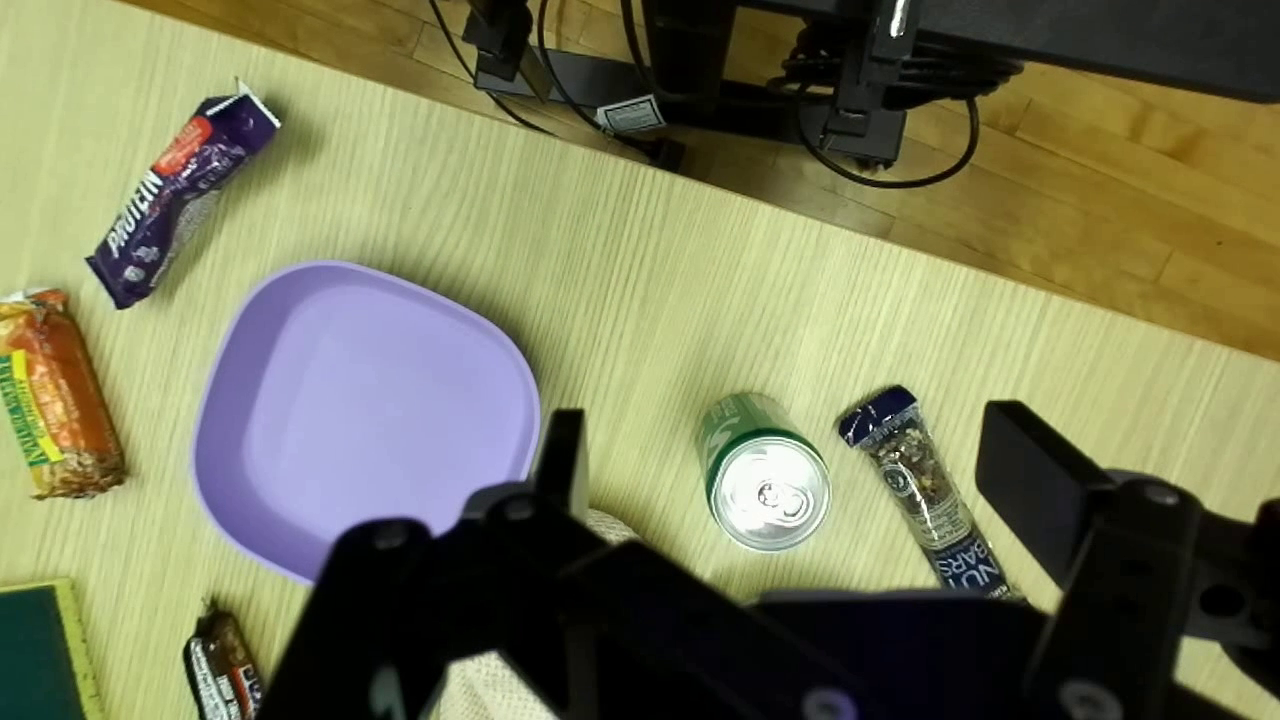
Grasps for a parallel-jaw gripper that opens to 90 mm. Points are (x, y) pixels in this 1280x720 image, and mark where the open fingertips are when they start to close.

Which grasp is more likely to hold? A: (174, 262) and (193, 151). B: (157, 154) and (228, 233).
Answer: B

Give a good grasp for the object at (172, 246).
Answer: [[151, 140], [247, 234]]

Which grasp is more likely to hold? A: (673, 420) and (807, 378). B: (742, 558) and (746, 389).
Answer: B

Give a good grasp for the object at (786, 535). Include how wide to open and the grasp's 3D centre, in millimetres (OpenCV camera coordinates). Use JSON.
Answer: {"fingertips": [[689, 505], [837, 445]], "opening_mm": 77, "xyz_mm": [56, 60, 354]}

